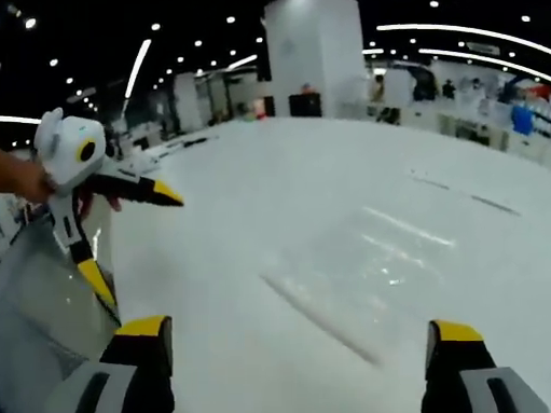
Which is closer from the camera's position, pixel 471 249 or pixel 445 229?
pixel 471 249

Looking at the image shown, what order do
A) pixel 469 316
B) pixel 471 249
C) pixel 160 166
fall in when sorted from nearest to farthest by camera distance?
pixel 469 316, pixel 471 249, pixel 160 166

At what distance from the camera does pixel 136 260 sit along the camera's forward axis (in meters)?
0.295

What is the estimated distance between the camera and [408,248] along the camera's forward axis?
23.3 centimetres

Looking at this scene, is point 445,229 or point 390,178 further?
point 390,178

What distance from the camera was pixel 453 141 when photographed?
1.598 ft

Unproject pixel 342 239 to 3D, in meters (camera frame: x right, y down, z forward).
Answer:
(0.082, 0.042, 0.269)

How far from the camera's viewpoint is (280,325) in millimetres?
191

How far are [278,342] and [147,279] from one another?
0.644ft

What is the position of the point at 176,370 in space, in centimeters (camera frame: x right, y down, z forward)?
(-9.7, 15.2, 15.7)

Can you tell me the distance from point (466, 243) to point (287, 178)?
1.067ft

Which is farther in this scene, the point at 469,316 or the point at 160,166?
the point at 160,166

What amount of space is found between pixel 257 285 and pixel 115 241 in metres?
0.303

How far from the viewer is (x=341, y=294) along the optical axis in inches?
8.10

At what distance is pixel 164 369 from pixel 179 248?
0.840ft

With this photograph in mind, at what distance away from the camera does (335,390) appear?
12.9cm

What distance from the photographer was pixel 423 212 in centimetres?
27.8

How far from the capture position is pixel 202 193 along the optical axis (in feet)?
1.433

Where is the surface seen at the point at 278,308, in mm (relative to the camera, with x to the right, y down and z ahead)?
(2, 100, 206)

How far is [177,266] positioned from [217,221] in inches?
3.91

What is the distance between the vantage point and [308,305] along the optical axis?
203mm

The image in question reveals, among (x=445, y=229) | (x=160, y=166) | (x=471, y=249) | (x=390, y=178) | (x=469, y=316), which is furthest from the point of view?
(x=160, y=166)
